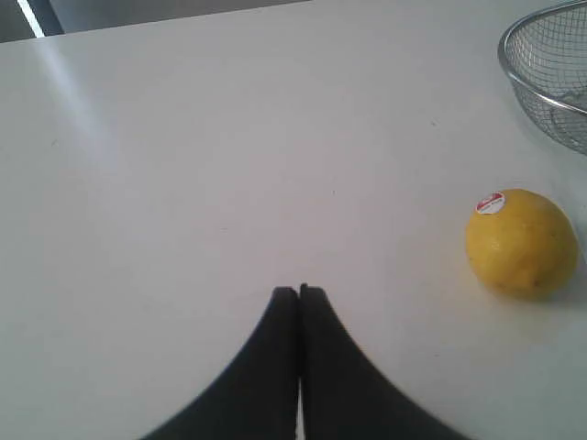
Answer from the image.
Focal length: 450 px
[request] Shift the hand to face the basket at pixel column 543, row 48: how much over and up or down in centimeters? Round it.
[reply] Right by 22 centimeters / up by 6 centimeters
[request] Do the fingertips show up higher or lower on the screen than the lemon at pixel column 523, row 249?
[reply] Lower
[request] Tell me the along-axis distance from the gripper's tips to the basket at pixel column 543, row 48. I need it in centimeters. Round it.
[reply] Roughly 33 centimeters
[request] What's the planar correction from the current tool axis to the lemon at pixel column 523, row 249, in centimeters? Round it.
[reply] Right by 12 centimeters / down by 4 centimeters
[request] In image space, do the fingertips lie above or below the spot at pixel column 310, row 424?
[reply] Above
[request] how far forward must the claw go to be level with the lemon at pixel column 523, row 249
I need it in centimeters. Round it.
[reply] Roughly 12 centimeters
